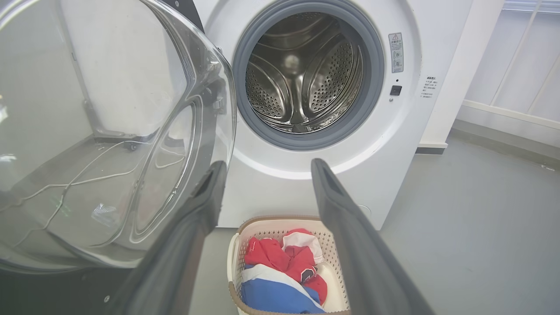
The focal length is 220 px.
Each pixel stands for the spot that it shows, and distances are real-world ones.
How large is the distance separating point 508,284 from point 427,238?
23.6cm

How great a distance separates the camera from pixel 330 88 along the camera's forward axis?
87.0 centimetres

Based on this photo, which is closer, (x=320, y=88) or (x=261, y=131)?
(x=261, y=131)

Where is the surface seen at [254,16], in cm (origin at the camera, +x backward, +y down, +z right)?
(-42.3, -26.8, -4.6)

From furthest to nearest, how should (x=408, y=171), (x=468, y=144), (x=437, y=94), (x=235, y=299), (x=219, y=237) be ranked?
(x=468, y=144) > (x=408, y=171) > (x=219, y=237) > (x=437, y=94) > (x=235, y=299)

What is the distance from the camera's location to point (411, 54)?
0.453 metres

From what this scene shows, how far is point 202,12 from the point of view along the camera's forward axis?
40.3 cm

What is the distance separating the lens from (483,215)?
822 millimetres

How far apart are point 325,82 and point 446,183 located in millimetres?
770

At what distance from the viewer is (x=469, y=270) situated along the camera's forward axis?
61.9cm

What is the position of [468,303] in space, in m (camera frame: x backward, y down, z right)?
(-0.535, 0.409, 0.509)

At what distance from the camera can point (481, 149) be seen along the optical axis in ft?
4.377

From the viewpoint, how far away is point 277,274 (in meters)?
0.453

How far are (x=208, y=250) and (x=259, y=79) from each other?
624 millimetres

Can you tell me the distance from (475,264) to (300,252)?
1.887 feet

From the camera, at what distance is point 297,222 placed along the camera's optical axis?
584mm

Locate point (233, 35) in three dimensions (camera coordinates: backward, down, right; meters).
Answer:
(-0.438, -0.237, -0.092)

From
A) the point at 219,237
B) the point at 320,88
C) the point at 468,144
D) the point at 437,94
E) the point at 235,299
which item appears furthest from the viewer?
the point at 468,144

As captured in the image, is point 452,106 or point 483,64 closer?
point 452,106

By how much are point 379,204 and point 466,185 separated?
2.268 feet

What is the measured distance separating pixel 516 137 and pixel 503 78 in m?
0.409

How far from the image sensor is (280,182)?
1.950 feet

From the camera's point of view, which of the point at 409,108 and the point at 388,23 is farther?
the point at 409,108
